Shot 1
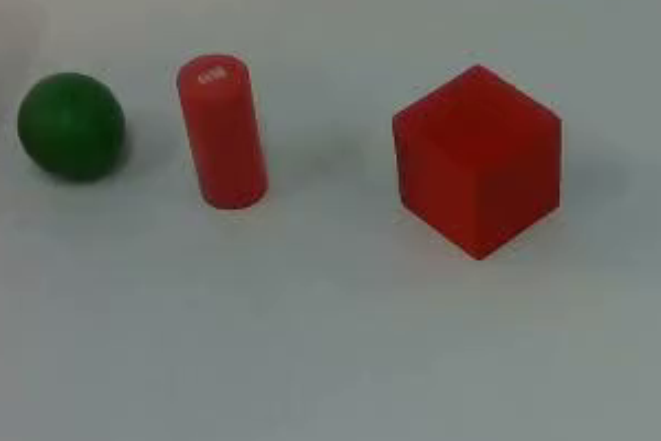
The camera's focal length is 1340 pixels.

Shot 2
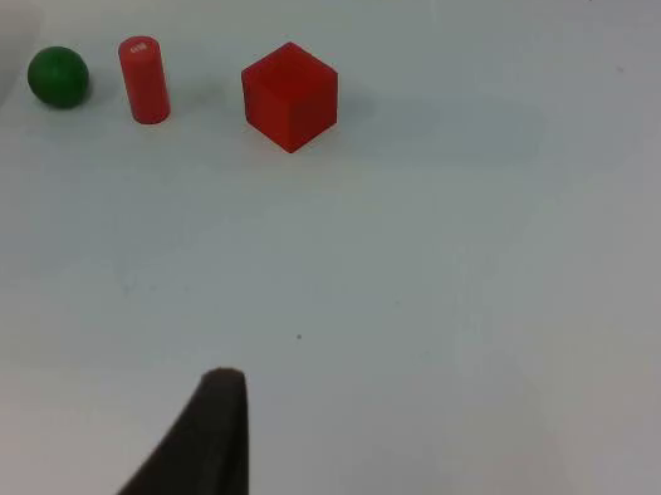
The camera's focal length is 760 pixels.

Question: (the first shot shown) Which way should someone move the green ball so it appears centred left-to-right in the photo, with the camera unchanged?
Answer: right

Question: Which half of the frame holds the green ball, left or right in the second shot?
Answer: left

